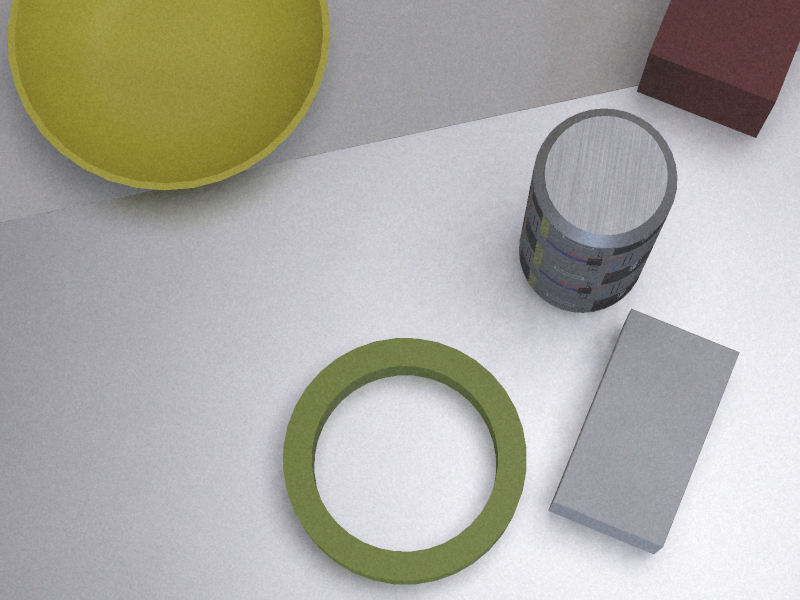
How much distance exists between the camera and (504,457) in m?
0.907

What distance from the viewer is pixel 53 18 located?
95.2 cm

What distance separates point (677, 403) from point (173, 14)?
275mm

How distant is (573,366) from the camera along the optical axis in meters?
0.938

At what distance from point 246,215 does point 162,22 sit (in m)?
0.093

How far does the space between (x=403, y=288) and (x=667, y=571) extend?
0.162m

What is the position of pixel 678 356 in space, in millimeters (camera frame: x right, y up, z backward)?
(113, -23, -901)

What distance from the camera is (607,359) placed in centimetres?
93.8

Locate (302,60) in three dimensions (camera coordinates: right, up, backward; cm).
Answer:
(-4.1, 10.2, -94.4)

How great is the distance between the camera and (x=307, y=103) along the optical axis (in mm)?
926

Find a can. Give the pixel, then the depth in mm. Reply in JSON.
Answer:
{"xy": [595, 208], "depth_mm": 813}

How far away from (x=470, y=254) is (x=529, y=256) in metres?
0.052

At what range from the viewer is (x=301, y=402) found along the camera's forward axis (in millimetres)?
912

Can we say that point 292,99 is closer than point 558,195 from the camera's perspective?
No

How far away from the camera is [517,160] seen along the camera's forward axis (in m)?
0.955

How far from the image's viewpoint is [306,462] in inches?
35.71
